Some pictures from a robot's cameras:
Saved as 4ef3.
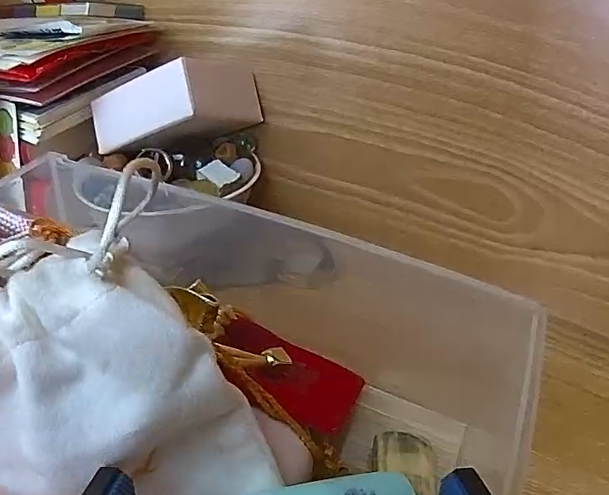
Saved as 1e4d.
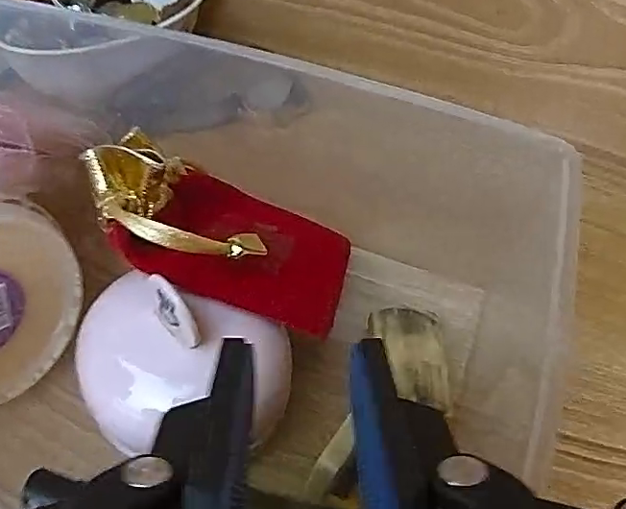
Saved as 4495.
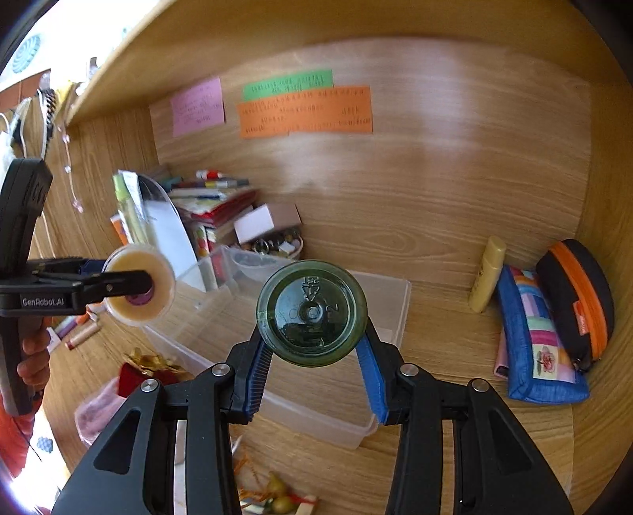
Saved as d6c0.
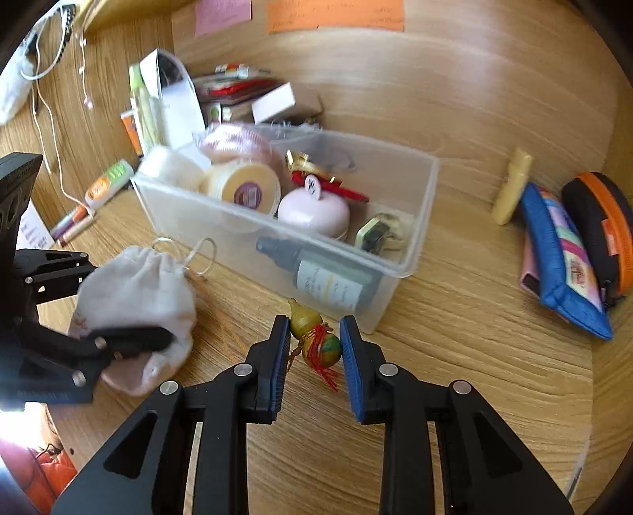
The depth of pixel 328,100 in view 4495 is 0.26 metres.
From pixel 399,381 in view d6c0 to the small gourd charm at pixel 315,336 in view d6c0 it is 0.05 metres.
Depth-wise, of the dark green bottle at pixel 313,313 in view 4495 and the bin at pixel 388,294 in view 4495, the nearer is the dark green bottle.
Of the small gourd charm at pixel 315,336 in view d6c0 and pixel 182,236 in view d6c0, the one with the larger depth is pixel 182,236 in view d6c0.
